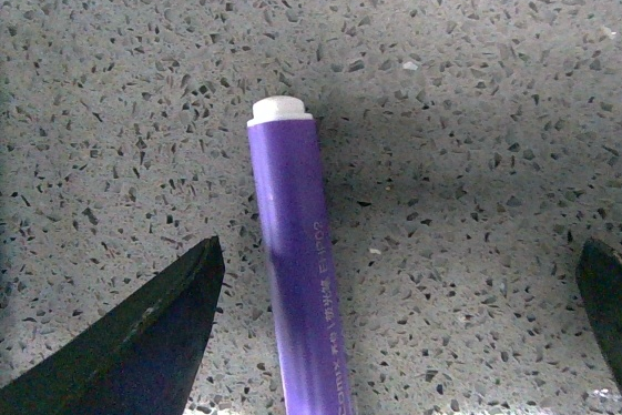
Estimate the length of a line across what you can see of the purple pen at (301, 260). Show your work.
Real size ≈ 1.4 cm
Opposite edges: (268, 265), (332, 257)
Size in the image = √((332 − 268)² + (265 − 257)²) = 64 px
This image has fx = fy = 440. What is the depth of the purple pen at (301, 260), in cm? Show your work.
Distance from the camera = focal length × real size / size in the image = 440 × 1.4 / 64 = 9.6 cm
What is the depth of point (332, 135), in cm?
10.9
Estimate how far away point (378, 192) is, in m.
0.109
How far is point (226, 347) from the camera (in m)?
0.111
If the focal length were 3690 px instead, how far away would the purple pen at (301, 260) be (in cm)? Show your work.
Distance from the camera = focal length × real size / size in the image = 3690 × 1.4 / 64 = 80.7 cm
